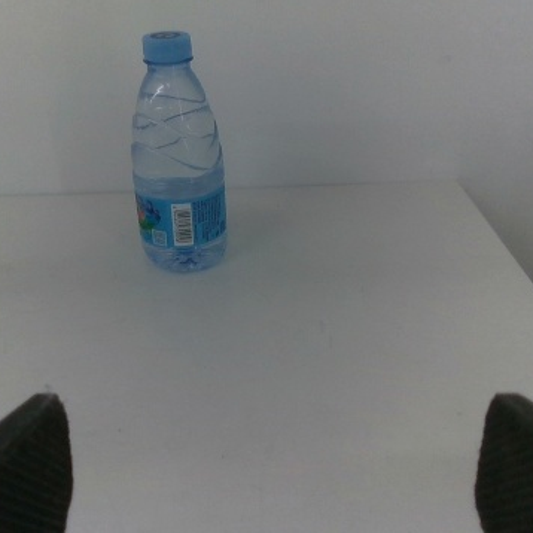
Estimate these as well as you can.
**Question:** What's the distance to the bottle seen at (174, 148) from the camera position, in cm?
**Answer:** 46.0

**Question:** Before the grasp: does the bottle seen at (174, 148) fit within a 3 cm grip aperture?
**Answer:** No

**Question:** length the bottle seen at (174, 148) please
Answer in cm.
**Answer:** 16.6

